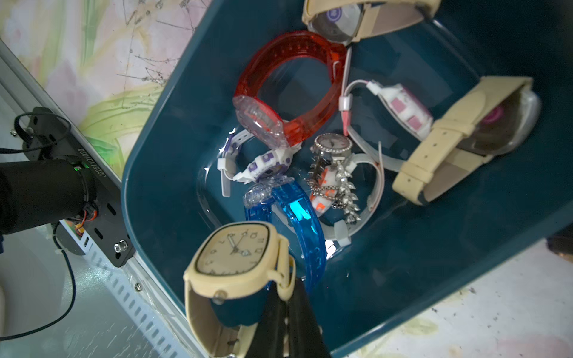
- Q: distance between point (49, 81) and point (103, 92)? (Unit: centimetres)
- About 9.2 centimetres.
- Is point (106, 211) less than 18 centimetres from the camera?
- no
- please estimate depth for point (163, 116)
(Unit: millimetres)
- That's 119 millimetres.
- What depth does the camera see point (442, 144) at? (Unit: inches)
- I'd estimate 4.0 inches.
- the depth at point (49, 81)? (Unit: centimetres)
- Depth: 24.0 centimetres.
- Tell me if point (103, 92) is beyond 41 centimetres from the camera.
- no
